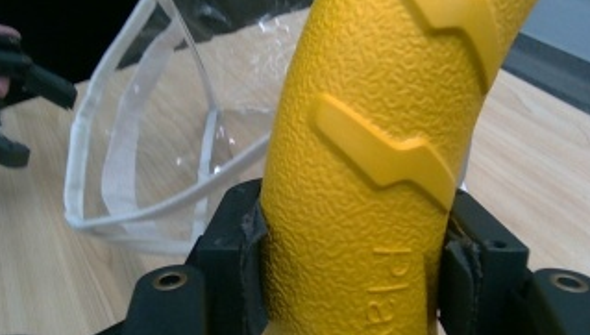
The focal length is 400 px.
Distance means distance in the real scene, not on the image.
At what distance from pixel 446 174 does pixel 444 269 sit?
20 millimetres

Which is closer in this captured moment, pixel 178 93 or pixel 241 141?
pixel 241 141

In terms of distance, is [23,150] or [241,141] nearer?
[23,150]

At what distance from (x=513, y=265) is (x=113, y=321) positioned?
0.303m

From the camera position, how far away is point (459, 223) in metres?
0.083

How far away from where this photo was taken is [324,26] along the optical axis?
0.074 meters

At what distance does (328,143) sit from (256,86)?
389mm

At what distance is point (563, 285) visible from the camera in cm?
6.6

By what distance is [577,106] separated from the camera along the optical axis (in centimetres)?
131.2

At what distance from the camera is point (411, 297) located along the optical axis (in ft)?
0.251

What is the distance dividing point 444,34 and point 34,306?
0.357 m

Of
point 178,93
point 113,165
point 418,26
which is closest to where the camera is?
point 418,26

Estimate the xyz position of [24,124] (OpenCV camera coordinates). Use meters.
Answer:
(-0.314, -0.049, 0.479)

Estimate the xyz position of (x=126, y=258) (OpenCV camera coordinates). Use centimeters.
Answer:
(-14.1, 7.6, 33.6)

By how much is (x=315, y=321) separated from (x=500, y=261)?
0.120 ft

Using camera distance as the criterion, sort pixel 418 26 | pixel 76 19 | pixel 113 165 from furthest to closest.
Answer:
pixel 76 19
pixel 113 165
pixel 418 26

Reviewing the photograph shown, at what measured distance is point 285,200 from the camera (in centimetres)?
7.9

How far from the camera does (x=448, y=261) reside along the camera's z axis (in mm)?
79

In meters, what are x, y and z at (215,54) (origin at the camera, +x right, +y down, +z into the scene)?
(-0.076, -0.108, 0.395)

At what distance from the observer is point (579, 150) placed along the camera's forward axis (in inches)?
15.46

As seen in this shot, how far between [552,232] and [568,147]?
0.396 ft

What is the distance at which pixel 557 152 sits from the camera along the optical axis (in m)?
0.393
